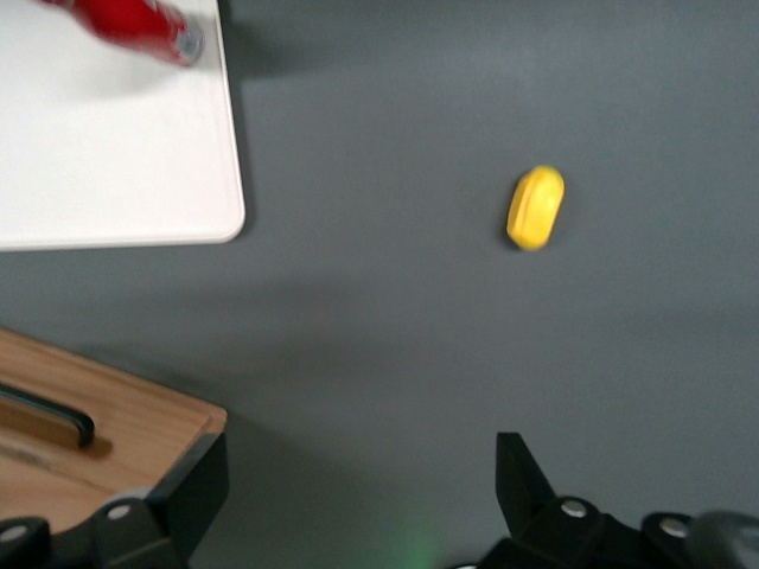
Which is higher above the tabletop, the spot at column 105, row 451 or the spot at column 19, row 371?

The one that's higher is the spot at column 105, row 451.

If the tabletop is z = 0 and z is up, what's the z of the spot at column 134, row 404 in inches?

The spot at column 134, row 404 is 1.8 in above the tabletop.

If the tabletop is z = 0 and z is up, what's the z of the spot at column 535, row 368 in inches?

The spot at column 535, row 368 is 0.0 in above the tabletop.

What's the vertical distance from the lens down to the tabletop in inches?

The lens's height over the tabletop is 19.3 in.

